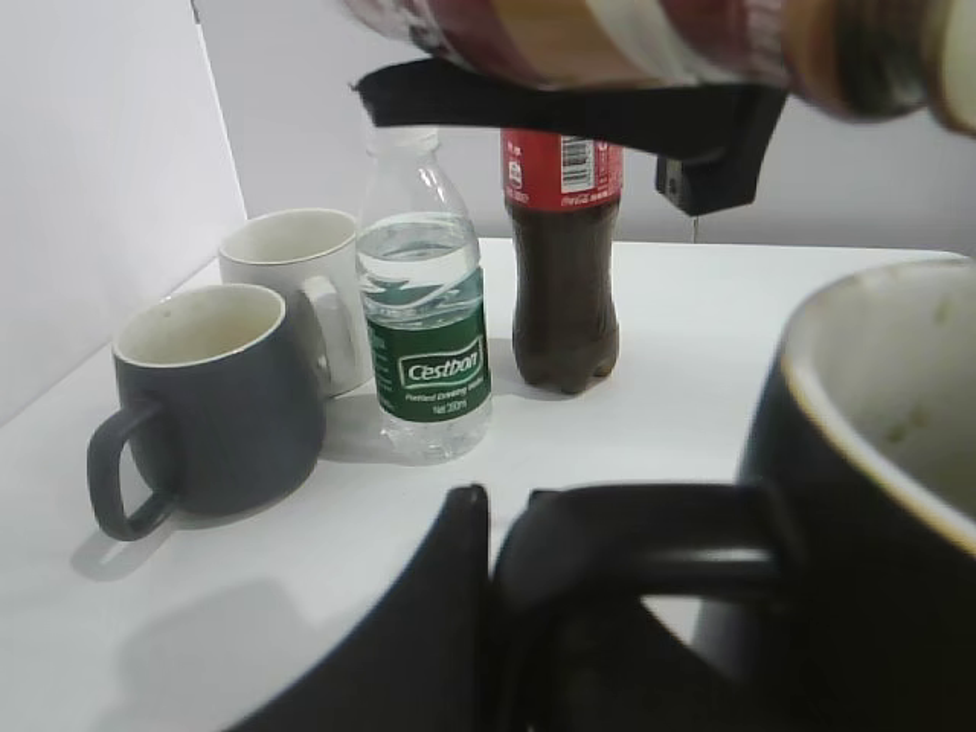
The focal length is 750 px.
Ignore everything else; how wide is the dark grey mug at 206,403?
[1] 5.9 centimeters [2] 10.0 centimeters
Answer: [2] 10.0 centimeters
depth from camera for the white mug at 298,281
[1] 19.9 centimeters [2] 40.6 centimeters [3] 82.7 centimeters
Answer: [2] 40.6 centimeters
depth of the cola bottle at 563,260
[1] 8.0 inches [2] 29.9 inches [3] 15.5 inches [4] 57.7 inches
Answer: [3] 15.5 inches
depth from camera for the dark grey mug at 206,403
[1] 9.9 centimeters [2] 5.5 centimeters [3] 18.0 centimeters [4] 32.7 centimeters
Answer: [4] 32.7 centimeters
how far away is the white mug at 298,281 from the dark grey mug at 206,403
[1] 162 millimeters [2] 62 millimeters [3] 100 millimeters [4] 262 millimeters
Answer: [3] 100 millimeters
